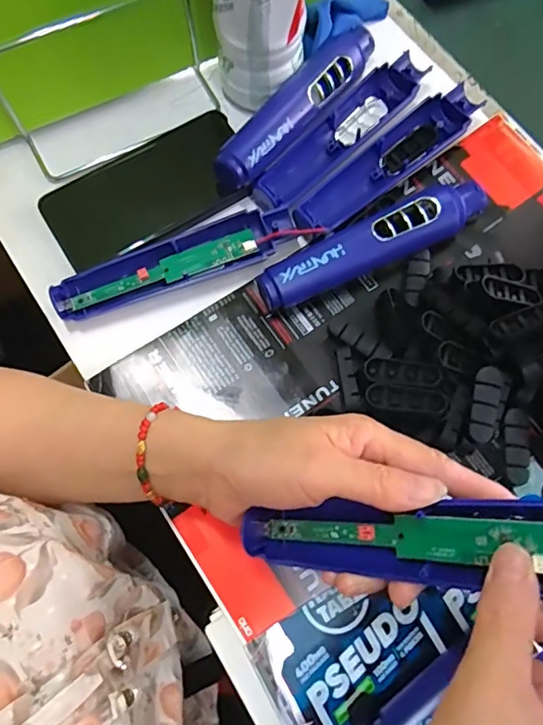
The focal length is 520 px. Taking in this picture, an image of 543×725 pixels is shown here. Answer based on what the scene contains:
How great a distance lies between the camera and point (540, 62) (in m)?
0.529

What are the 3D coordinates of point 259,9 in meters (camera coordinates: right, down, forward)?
(-0.008, -0.225, 0.332)

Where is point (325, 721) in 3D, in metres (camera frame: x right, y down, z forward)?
(0.030, 0.200, 0.291)

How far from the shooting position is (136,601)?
28.2cm

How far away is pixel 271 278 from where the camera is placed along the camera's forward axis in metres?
0.356

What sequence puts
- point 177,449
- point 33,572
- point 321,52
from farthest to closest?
point 321,52
point 177,449
point 33,572

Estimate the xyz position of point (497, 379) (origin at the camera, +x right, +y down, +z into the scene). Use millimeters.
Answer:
(144, 11, 331)

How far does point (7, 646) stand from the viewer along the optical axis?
7.82 inches

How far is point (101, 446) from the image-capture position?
284mm

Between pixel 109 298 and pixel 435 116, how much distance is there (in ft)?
0.927

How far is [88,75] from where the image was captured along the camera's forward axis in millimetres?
390

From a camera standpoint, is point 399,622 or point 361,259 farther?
point 361,259

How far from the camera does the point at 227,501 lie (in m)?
0.263

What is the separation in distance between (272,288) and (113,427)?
0.461 ft

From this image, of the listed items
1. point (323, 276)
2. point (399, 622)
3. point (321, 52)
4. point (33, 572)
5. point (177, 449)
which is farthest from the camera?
point (321, 52)

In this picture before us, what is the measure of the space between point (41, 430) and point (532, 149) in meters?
0.398

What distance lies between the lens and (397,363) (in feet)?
1.125

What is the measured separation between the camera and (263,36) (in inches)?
13.85

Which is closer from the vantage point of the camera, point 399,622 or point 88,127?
point 399,622

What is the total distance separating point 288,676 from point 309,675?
0.040 feet

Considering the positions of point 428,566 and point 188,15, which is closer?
point 428,566

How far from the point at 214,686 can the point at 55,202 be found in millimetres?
449

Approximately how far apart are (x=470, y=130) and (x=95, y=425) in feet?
1.155
